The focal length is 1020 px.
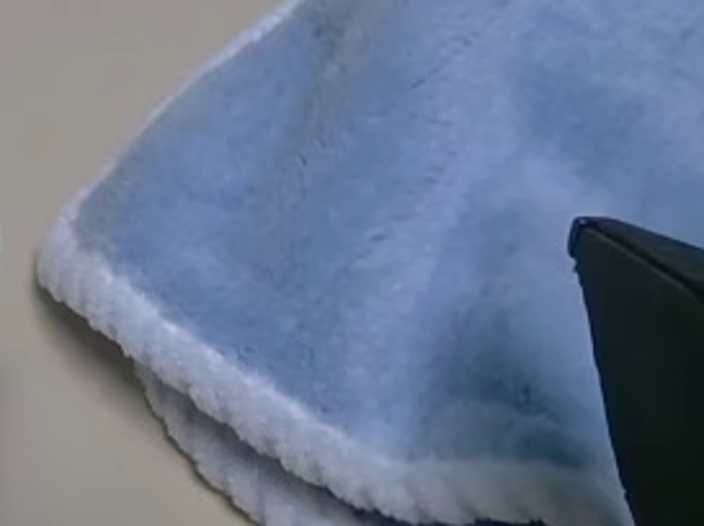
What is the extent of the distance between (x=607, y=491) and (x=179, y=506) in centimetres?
5.9

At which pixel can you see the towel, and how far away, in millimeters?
(524, 112), 168 millimeters

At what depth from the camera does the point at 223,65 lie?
6.68 inches

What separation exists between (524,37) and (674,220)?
0.125 ft

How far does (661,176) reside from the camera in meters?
0.170

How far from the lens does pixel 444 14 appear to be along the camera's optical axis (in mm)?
170

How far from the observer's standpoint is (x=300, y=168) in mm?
155

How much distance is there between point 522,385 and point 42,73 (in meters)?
0.104

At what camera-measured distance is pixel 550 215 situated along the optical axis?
158 millimetres

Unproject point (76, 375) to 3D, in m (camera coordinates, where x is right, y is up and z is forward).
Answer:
(-0.043, -0.017, 0.156)

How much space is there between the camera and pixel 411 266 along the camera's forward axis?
147 mm

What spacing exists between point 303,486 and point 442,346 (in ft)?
0.085

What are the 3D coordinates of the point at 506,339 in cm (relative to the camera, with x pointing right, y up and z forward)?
(1.9, -1.0, 14.1)

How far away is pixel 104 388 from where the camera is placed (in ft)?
0.512

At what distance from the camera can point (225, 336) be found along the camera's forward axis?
139mm
